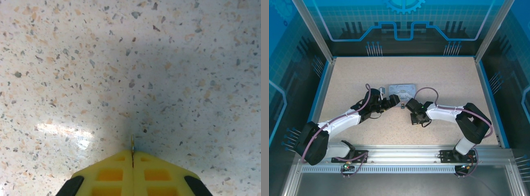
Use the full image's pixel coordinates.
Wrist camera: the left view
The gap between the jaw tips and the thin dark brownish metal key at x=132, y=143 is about 0.9 centimeters.
